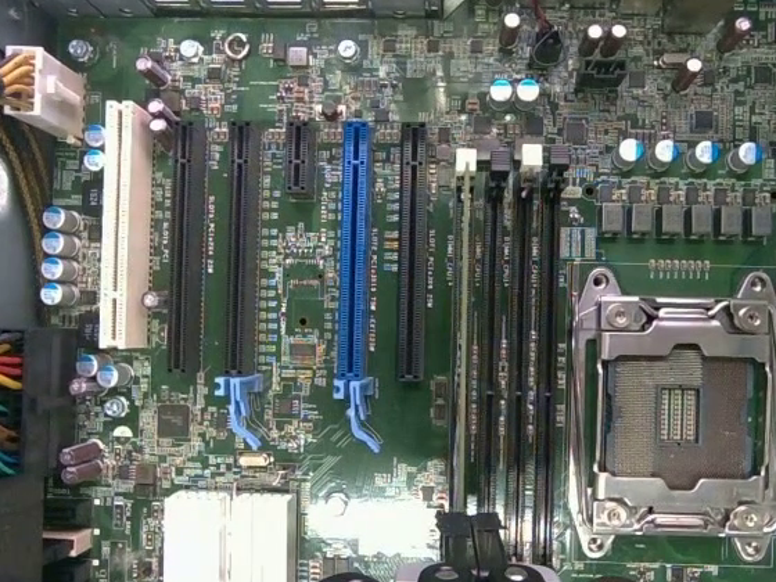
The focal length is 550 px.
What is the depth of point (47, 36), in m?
0.201
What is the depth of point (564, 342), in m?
0.195
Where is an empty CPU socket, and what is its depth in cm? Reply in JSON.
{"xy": [681, 410], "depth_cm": 19.2}
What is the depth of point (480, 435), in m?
0.195
